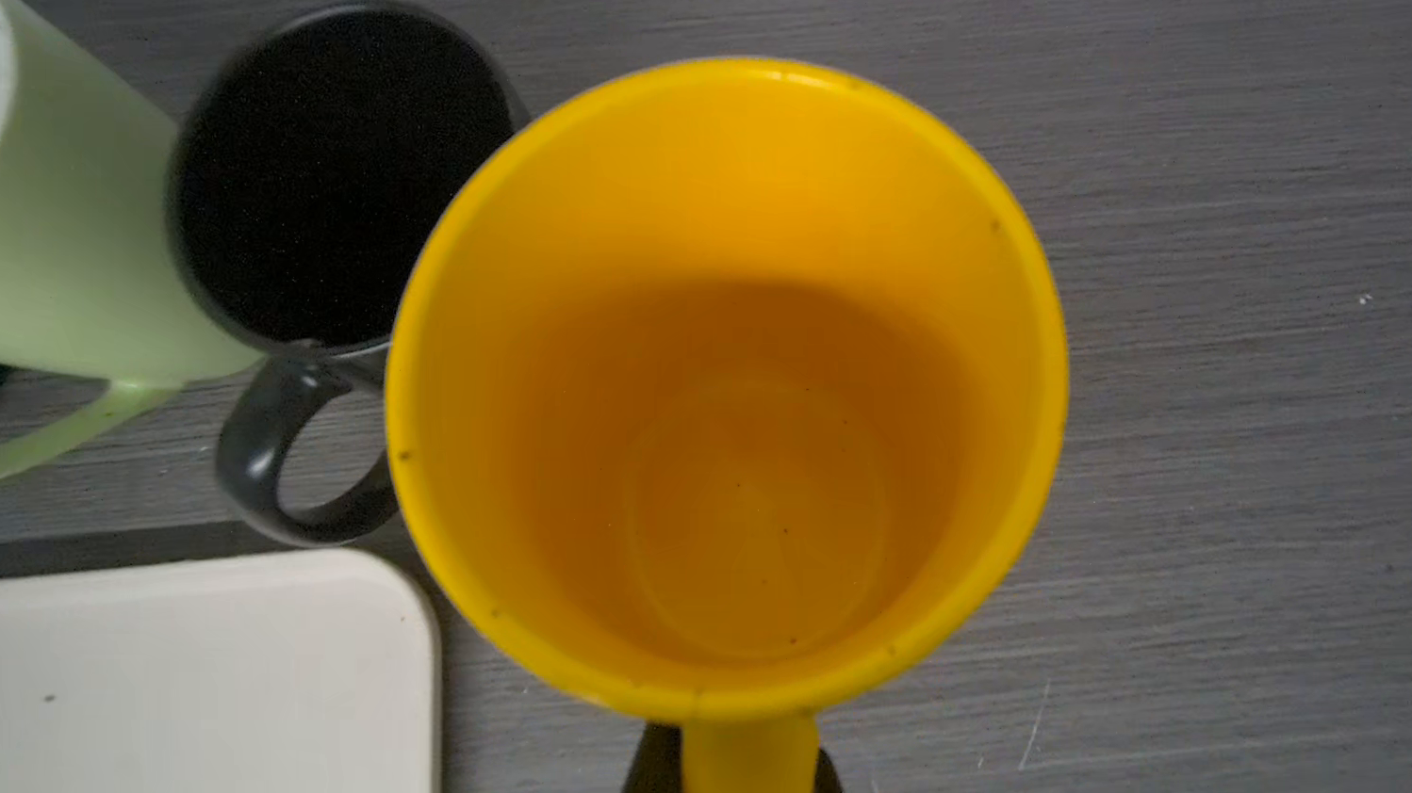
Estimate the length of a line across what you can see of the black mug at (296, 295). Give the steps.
Actual span: about 11.7 cm
Opposite edges: (229, 498), (395, 2)
Apparent span = sqrt((395 - 229)^2 + (498 - 2)^2) = 523 px
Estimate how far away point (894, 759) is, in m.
0.21
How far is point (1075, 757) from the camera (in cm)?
20.5
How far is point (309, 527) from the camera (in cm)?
17.0
